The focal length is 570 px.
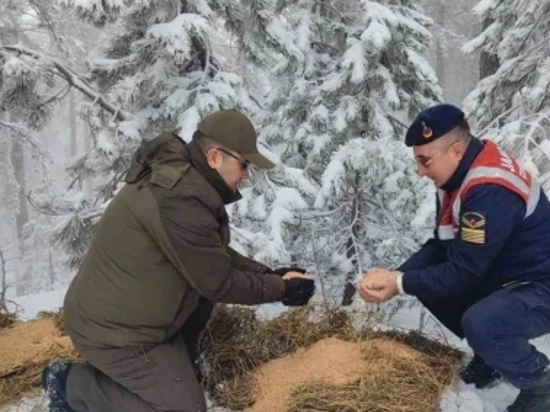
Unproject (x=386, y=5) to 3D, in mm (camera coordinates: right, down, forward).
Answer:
(1375, -2429, 6973)

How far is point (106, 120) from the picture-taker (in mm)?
5931

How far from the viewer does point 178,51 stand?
5448 mm

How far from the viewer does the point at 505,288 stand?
3265mm

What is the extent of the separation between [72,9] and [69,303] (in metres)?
2.83

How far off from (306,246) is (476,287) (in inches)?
158

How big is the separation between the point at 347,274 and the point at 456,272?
3.71m

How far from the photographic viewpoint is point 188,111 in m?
5.52

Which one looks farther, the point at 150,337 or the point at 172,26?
the point at 172,26

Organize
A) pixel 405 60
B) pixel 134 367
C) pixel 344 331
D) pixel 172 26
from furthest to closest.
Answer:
pixel 405 60, pixel 172 26, pixel 344 331, pixel 134 367

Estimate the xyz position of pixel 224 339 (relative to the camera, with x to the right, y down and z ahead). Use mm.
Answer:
(-352, 975, 4120)

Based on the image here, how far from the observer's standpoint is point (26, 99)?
18.2 feet

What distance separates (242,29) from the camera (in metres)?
6.31

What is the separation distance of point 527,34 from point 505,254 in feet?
8.36

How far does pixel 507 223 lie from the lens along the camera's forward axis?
3055mm

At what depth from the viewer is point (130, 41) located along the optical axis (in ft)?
21.4

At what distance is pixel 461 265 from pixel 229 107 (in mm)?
3211

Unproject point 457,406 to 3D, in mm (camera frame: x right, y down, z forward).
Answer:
(1138, 1256, 3335)

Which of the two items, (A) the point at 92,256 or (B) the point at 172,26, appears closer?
(A) the point at 92,256

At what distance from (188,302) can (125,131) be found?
273cm

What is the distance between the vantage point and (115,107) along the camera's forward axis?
228 inches

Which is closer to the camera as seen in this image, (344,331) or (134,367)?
(134,367)

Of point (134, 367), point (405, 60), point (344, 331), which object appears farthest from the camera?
point (405, 60)
